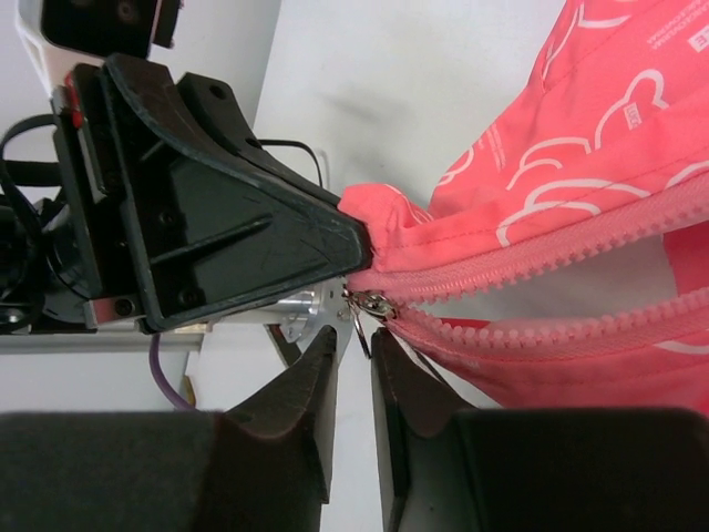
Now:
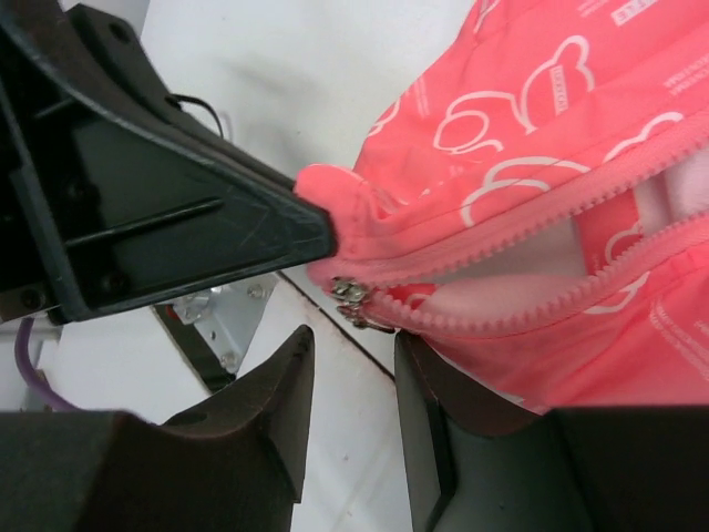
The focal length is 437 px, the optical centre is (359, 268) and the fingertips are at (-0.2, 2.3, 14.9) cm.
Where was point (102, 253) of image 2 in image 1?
[184, 271]
